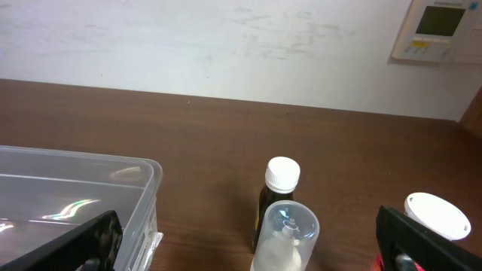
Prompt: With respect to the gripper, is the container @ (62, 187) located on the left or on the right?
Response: left

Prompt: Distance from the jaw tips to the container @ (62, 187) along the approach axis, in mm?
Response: 131

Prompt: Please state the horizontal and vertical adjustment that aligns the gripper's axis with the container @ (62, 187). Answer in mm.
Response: 182 left / 81 down

